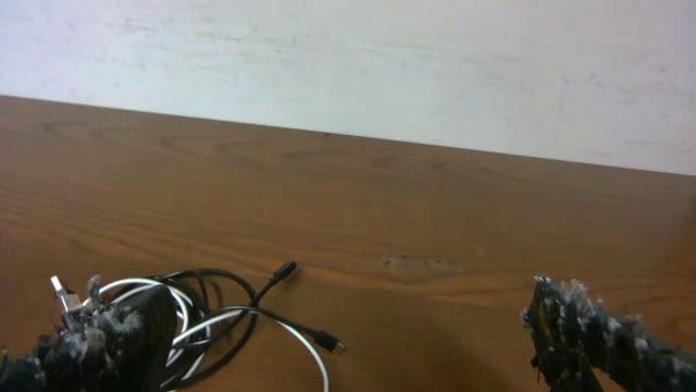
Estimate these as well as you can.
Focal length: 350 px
Pushing the black plug seen at [284, 268] away from the pale scuff seen at [419, 261]: left or right, camera view?
[A] right [B] left
Answer:
B
Slicing the image top to bottom at a point between the pale scuff seen at [419, 261] and the black plug seen at [284, 268], would the black plug seen at [284, 268] be in the right or left half?
[A] right [B] left
Answer:
B
